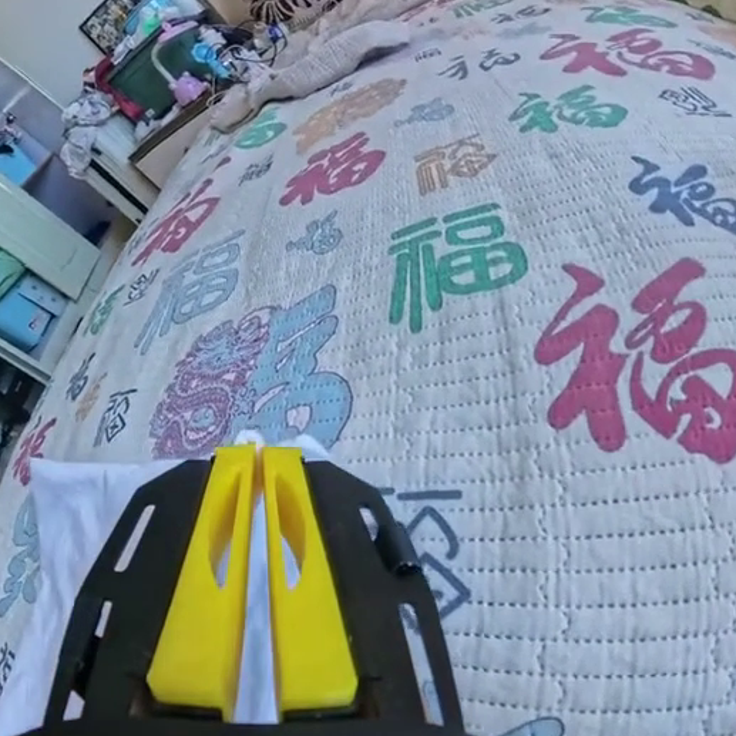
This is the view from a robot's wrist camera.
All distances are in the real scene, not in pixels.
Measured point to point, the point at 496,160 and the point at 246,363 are 281 mm apart.
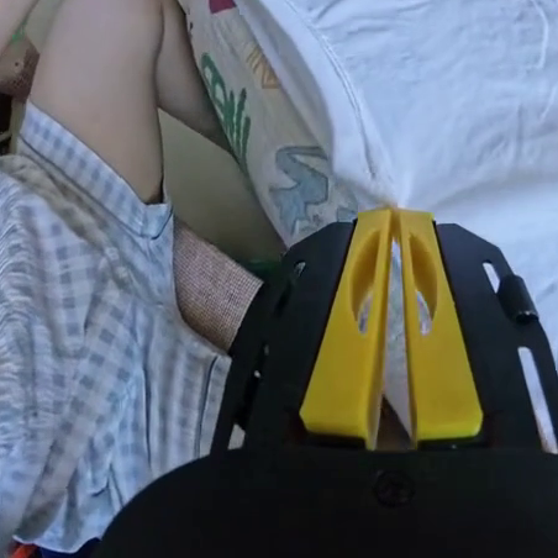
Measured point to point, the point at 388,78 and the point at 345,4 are 98 mm apart.
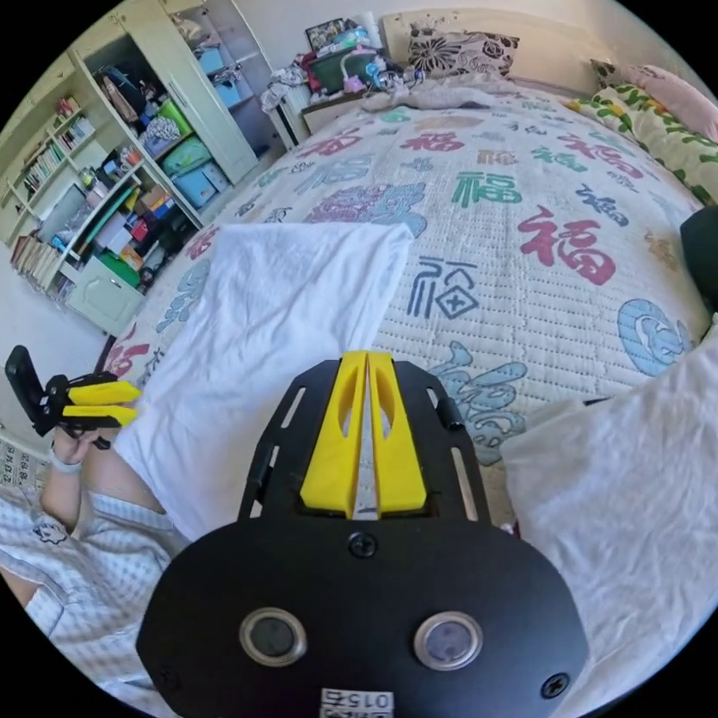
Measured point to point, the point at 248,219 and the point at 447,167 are 411 mm apart.
